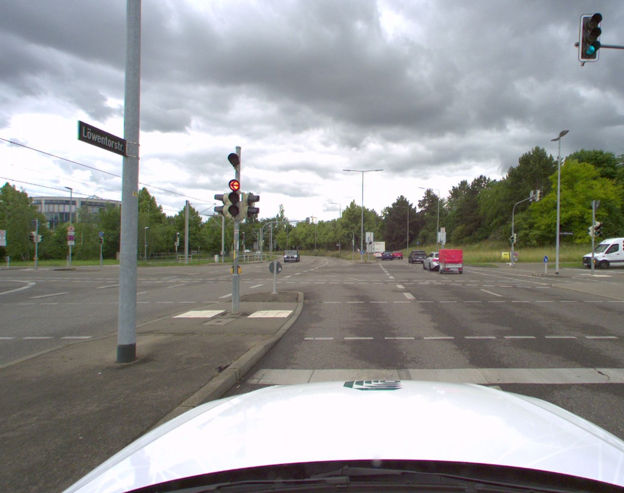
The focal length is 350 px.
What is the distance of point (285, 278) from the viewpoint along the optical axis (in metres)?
19.7

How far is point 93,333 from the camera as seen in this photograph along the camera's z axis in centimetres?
717

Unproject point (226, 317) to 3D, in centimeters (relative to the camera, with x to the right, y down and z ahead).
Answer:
(-184, 159, 829)

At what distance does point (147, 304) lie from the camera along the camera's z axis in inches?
430

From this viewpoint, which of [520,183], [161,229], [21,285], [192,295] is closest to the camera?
[192,295]

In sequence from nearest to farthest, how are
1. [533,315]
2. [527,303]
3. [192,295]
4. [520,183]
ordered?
[533,315] → [527,303] → [192,295] → [520,183]

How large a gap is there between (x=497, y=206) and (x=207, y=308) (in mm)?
56115

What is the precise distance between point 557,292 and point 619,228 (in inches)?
1668

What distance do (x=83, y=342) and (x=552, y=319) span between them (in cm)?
859

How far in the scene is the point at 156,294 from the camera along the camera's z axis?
1362 cm

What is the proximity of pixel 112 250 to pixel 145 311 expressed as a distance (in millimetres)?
60472

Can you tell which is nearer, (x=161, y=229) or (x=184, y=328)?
(x=184, y=328)

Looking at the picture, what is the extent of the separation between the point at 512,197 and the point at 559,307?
48.9 metres

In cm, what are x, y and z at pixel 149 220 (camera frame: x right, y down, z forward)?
(-2322, -374, 5589)

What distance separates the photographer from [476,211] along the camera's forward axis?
6016cm

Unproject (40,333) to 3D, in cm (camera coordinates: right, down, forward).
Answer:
(-504, 164, 752)

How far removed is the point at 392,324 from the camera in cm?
692

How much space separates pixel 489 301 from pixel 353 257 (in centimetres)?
4277

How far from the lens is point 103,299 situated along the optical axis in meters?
12.6

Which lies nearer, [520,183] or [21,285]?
[21,285]

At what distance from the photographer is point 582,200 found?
39.6m

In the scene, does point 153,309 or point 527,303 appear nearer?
point 527,303

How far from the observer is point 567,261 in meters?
32.6
